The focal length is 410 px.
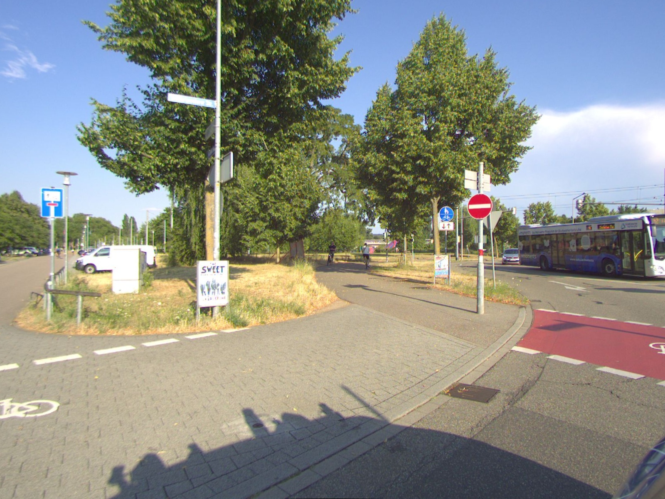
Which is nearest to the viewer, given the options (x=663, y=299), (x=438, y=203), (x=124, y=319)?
(x=124, y=319)

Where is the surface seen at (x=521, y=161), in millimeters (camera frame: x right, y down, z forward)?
(8324, -3697, 18082)

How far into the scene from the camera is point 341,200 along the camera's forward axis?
41.6 m

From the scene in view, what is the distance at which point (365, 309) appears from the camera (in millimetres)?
10041

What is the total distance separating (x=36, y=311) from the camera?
32.6 feet

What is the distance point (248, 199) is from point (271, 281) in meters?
13.1

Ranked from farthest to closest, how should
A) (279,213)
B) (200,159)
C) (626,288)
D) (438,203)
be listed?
(279,213)
(438,203)
(626,288)
(200,159)

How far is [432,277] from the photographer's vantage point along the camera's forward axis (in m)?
19.1

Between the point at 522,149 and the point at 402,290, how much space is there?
8.05 m

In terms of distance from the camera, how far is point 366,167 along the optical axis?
18.5m

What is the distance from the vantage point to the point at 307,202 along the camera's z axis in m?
29.0

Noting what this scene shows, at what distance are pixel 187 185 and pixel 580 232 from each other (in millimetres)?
21046

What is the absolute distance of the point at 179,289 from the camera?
39.1ft

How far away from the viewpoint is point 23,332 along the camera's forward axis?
25.3 feet

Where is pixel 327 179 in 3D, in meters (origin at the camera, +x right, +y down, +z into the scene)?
(-0.45, -6.03, 36.77)

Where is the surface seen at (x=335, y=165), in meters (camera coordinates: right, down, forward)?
(0.23, -7.38, 37.58)

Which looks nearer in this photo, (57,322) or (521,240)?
(57,322)

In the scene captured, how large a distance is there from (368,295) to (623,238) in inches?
575

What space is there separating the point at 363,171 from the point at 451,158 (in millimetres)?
3854

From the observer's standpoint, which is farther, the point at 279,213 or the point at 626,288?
the point at 279,213

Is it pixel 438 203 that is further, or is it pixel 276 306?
pixel 438 203

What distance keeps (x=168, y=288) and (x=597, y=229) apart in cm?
2085

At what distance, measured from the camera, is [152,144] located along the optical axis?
10677mm
